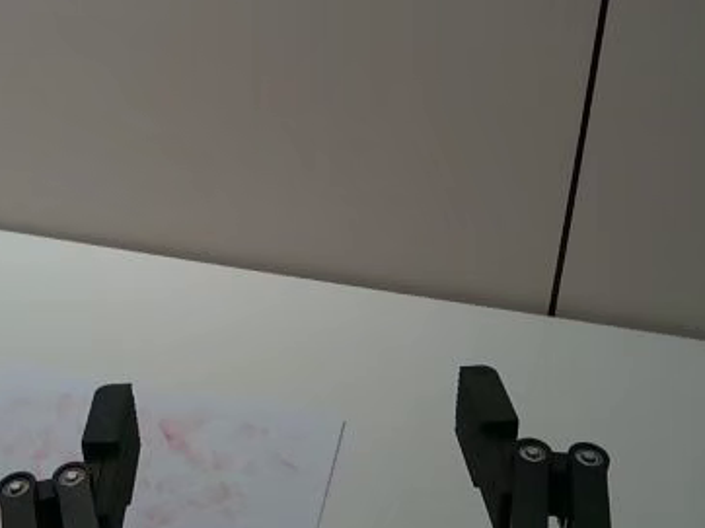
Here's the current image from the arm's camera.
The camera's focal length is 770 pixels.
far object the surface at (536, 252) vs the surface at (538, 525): the surface at (536, 252)
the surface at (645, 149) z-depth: 486 millimetres
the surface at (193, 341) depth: 482 millimetres
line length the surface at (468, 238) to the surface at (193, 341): 197 millimetres
